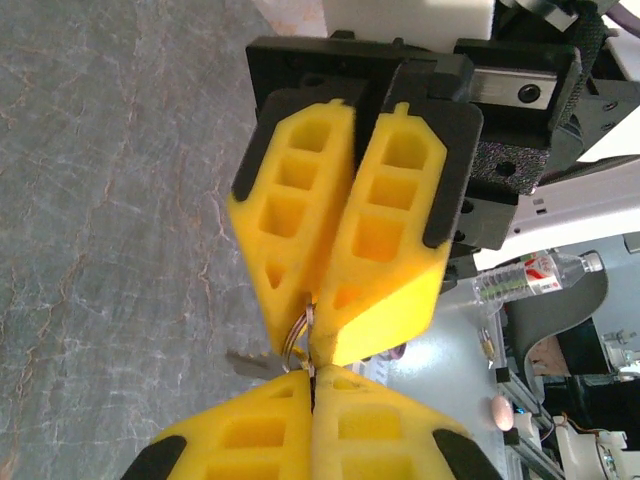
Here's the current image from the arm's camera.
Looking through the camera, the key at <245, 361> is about 31.4 centimetres away.
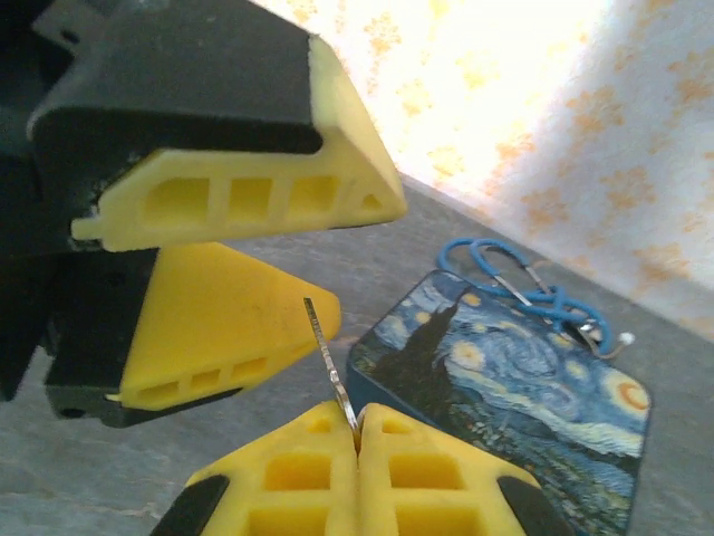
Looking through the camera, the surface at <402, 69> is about 58.1 centimetres away.
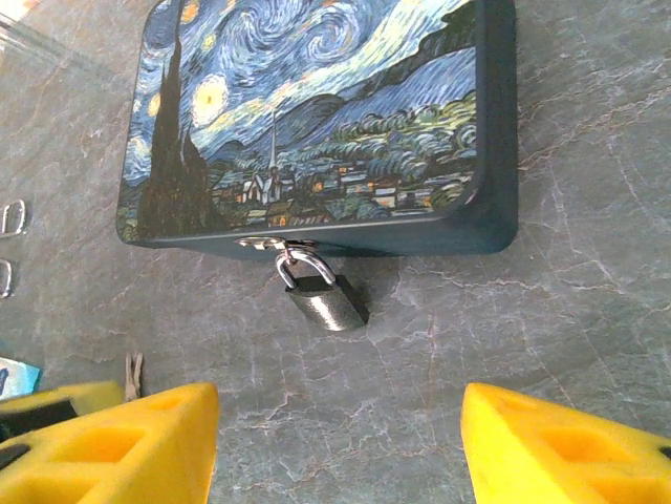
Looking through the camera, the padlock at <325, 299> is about 18.3 centimetres away.
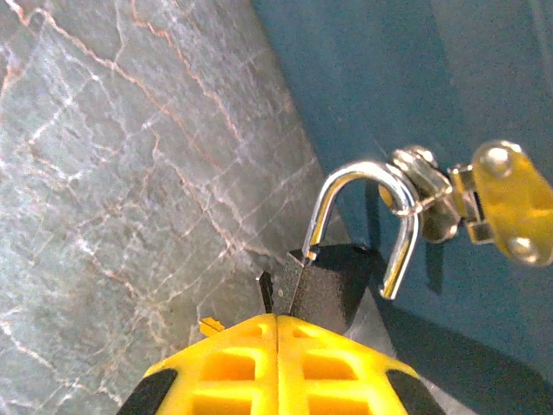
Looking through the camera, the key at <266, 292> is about 10.9 centimetres away.
